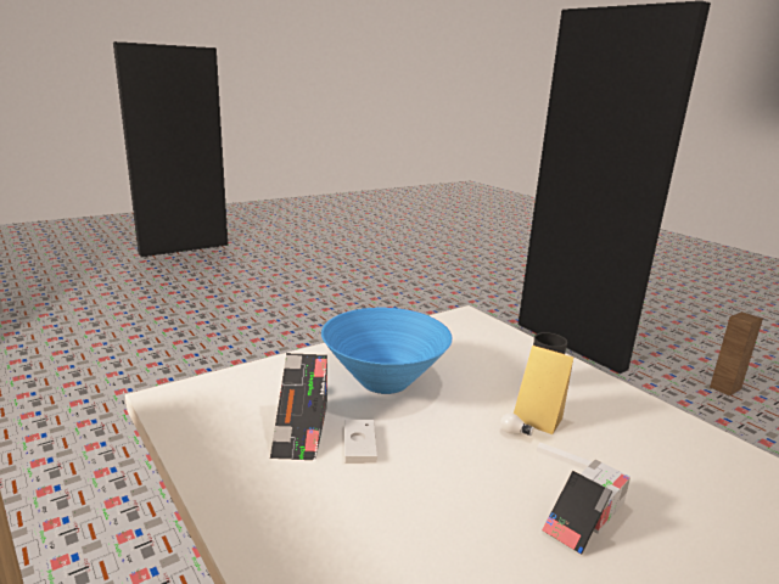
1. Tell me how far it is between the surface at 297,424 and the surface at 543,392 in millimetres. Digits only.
338
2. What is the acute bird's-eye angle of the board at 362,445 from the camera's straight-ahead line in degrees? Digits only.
6
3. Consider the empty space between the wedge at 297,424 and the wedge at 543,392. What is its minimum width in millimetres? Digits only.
262
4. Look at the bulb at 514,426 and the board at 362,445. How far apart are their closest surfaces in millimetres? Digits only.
172
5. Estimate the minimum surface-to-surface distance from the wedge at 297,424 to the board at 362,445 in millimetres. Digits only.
29
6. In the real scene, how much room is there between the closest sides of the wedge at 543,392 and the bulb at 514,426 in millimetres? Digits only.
18
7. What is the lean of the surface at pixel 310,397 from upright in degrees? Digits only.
56
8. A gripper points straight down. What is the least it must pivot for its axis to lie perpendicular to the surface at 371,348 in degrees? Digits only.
52
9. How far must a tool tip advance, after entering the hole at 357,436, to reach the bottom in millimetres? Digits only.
5
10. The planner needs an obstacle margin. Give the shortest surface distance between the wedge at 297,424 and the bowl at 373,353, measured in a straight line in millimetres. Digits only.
14
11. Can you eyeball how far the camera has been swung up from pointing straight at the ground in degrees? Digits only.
69
